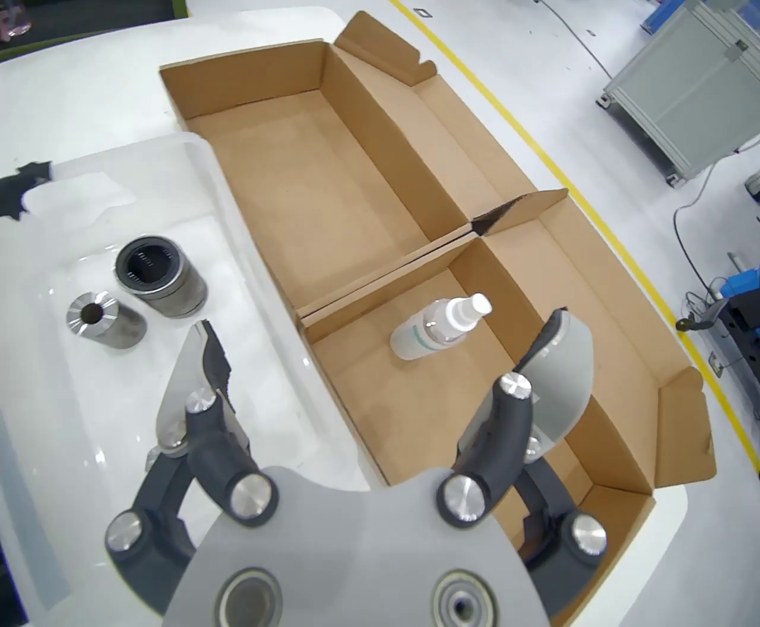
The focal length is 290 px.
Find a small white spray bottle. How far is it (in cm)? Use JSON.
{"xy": [441, 327], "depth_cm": 21.4}
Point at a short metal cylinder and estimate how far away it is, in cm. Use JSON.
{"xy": [105, 317], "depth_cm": 21.6}
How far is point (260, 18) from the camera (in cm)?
44.5
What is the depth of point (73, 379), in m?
0.238
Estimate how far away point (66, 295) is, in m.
0.258
